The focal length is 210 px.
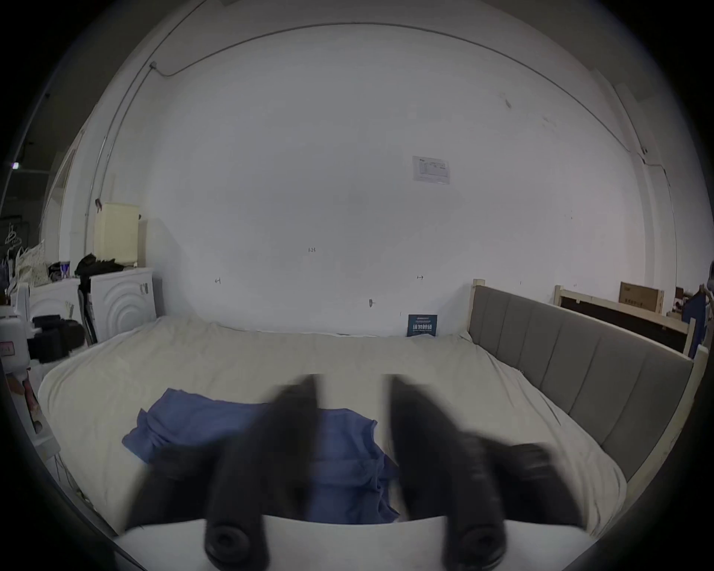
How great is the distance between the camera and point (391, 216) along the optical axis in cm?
112.2

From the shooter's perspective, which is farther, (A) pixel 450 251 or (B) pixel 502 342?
(A) pixel 450 251

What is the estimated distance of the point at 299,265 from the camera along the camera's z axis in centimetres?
116.4

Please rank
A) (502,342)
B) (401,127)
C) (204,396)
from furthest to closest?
1. (401,127)
2. (502,342)
3. (204,396)

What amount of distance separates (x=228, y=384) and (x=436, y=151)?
154.3 centimetres

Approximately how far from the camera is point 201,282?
3.900 ft

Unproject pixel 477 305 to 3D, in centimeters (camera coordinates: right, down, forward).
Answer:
(65.0, 10.2, 102.2)

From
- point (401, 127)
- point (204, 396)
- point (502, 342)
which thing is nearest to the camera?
point (204, 396)

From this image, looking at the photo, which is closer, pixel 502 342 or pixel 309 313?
pixel 502 342

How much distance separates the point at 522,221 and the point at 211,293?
2.150m

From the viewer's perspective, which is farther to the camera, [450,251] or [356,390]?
[450,251]

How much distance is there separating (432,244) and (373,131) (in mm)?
776

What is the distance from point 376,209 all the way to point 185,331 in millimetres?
1283

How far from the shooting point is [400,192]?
1.102 metres

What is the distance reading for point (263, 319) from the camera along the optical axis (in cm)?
120.6

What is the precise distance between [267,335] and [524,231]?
1735 millimetres

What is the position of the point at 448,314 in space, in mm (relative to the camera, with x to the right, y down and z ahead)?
(548, 171, 1186)

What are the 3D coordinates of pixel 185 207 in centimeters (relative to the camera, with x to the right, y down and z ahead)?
(-123.9, -56.6, 112.1)

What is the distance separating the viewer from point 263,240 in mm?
1149

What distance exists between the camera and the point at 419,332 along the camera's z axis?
1201 mm

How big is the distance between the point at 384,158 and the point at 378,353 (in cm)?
105.9

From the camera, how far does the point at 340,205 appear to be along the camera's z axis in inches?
43.99

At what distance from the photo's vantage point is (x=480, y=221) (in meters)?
1.112
